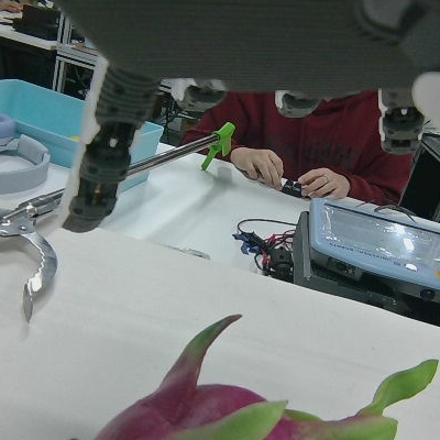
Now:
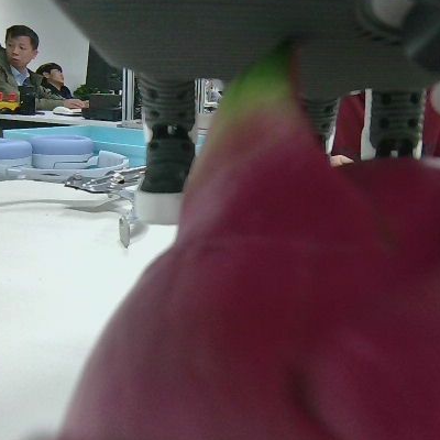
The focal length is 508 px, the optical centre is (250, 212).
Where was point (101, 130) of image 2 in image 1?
[28, 90]
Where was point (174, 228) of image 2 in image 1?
[79, 288]
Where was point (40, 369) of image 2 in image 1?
out of view
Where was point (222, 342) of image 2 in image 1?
out of view
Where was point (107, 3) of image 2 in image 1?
on the gripper
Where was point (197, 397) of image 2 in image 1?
out of view
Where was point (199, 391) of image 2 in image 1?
out of view
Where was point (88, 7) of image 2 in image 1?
on the gripper
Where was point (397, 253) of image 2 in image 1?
out of view
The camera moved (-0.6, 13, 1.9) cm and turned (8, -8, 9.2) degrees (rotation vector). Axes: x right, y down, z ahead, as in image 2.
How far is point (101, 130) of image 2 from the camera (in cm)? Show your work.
Same point in image 1: (28, 90)
Lens distortion: small
With the camera's turn undone = (28, 90) rotated by (-8, 8, -9.2) degrees = (101, 196)
Parallax in y = 196 − 130 = 66 px
Pixels from centre = 196 − 212 = -16 px
Depth = (focal length × move down − pixels from centre × move ahead) ÷ parallax = (508 × 13 − (-16) × 1.9) ÷ 66 = (6604 − (-30.4)) ÷ 66 = 6634.4 ÷ 66 = 100.5 cm
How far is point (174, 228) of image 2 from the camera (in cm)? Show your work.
Same point in image 1: (79, 288)
Lens distortion: small
With the camera's turn undone = (79, 288) rotated by (-8, 8, -9.2) degrees = (170, 379)
Parallax in y = 379 − 228 = 151 px
Pixels from centre = 379 − 212 = 167 px
Depth = (focal length × move down − pixels from centre × move ahead) ÷ parallax = (508 × 13 − 167 × 1.9) ÷ 151 = (6604 − 317.3) ÷ 151 = 6286.7 ÷ 151 = 41.6 cm
